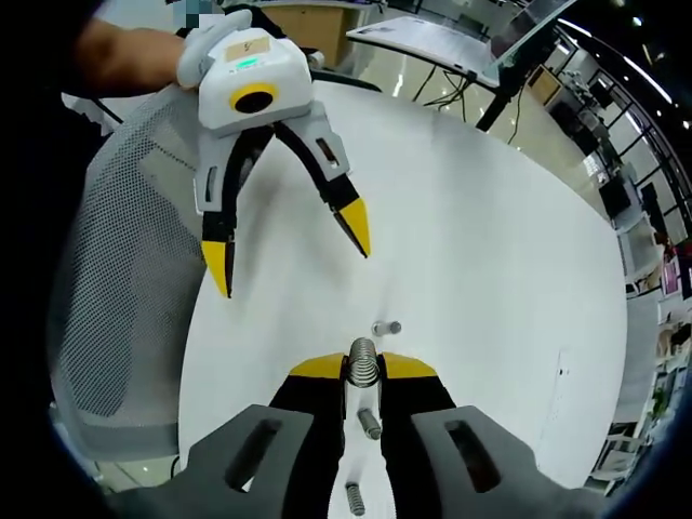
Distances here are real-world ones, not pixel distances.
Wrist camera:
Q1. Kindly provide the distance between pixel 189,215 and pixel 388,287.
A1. ~11.6 in

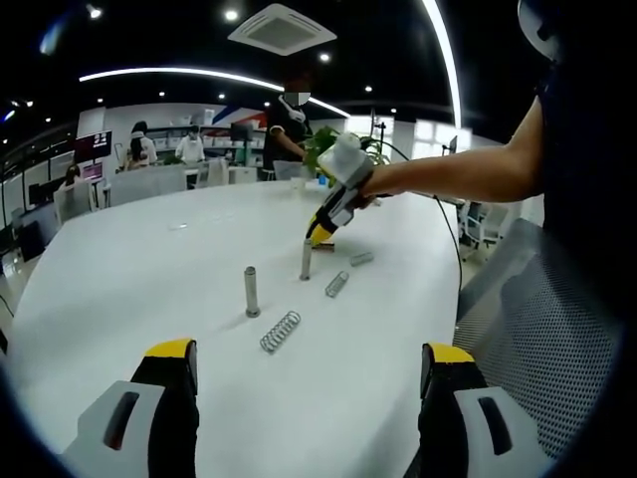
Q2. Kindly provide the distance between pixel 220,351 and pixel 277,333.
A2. ~2.4 in

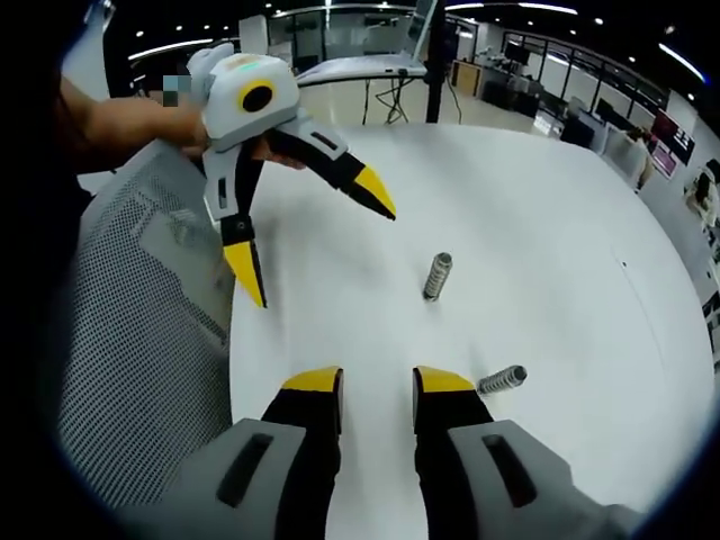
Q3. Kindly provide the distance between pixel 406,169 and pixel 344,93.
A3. ~147.2 in

